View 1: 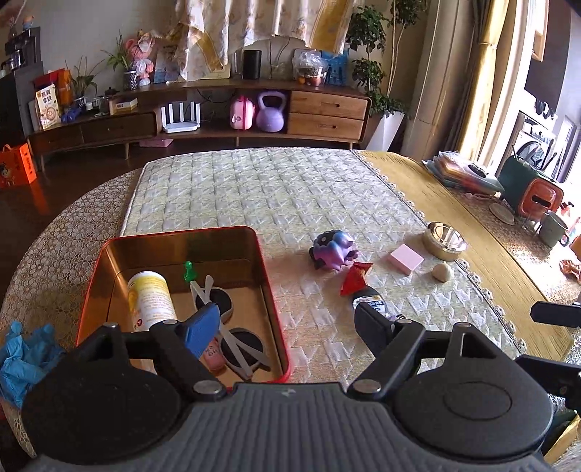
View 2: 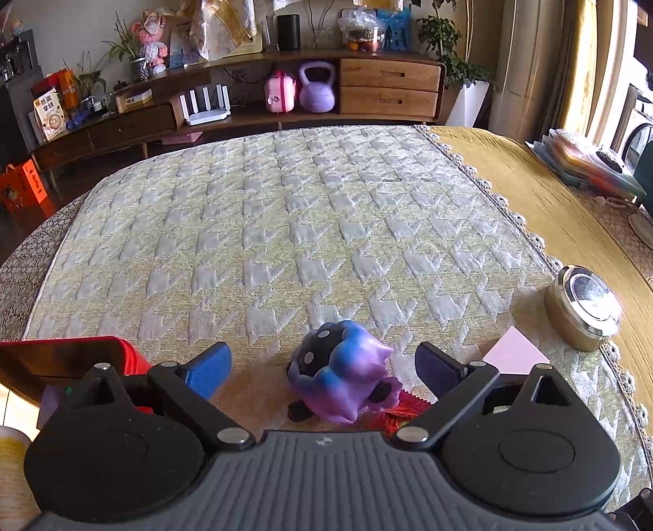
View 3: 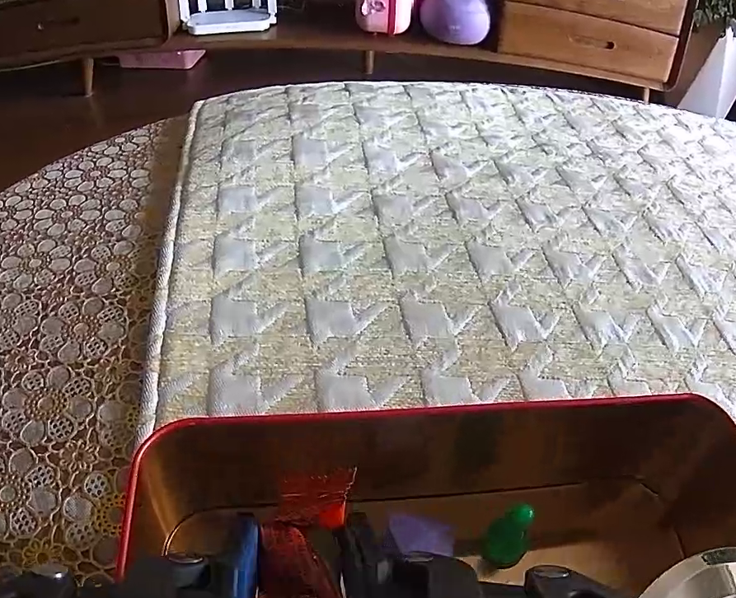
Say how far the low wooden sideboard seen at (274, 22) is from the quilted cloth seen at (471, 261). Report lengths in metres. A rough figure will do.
Approx. 1.44m.
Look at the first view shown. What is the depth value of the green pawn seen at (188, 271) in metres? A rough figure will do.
Approx. 0.30m.
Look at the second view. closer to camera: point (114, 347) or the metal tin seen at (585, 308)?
Point (114, 347).
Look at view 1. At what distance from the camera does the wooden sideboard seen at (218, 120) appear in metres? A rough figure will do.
Approx. 1.68m.
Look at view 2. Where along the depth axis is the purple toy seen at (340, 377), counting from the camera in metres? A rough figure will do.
Approx. 0.13m.
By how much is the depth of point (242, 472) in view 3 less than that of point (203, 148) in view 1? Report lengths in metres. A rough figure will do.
1.50m.
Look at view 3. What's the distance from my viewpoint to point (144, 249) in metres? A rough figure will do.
Approx. 0.31m.
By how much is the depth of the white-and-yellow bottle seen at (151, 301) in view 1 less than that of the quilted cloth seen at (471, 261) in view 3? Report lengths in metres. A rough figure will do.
0.09m.
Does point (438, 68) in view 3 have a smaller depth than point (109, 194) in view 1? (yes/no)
No.
